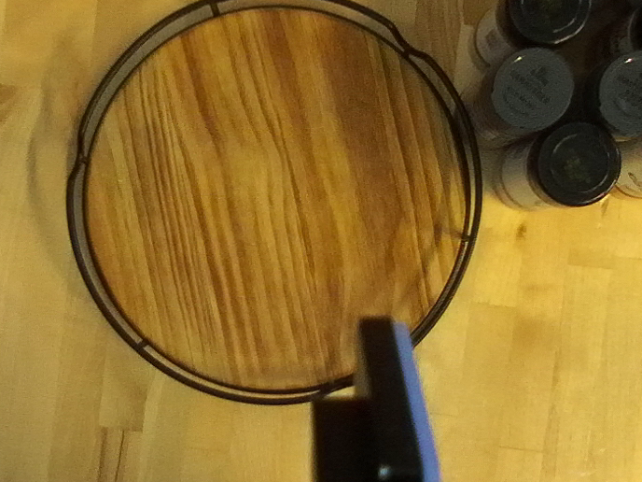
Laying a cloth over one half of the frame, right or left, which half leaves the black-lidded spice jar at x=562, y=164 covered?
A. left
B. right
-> B
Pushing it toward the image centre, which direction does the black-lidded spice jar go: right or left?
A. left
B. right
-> A
